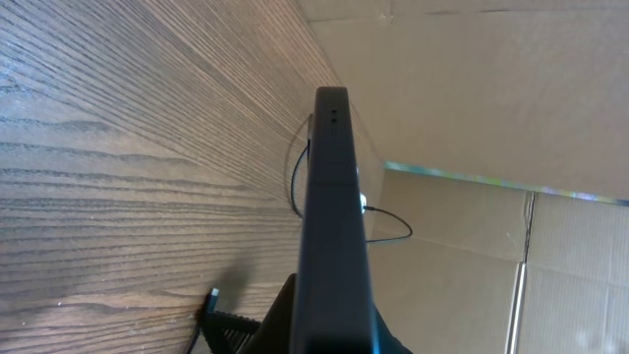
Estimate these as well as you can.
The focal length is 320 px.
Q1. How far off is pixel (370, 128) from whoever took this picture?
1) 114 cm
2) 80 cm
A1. 2

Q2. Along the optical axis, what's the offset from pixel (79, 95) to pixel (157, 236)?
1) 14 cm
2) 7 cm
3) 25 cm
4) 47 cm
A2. 2

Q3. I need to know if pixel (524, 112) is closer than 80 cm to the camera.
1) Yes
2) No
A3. 1

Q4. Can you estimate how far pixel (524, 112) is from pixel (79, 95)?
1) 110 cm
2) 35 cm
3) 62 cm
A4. 3

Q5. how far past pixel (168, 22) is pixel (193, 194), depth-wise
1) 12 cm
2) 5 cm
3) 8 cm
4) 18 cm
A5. 2

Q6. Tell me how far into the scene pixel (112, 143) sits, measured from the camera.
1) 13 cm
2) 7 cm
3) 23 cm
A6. 3

